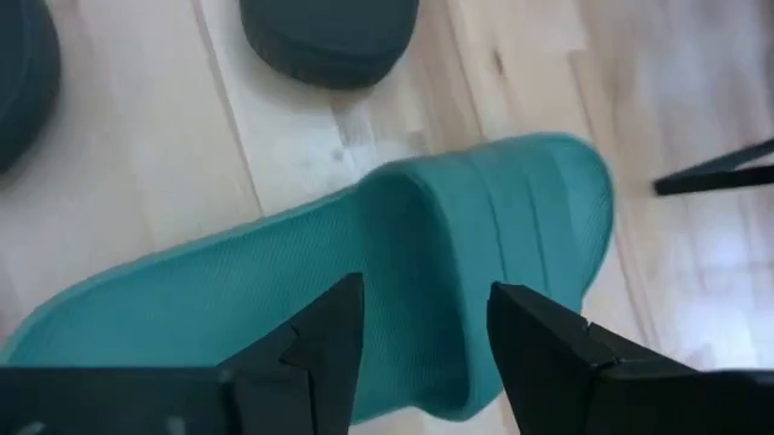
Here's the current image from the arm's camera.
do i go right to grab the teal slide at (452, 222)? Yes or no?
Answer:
yes
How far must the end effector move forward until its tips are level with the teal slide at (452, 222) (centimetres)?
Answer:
2.5 centimetres or so.
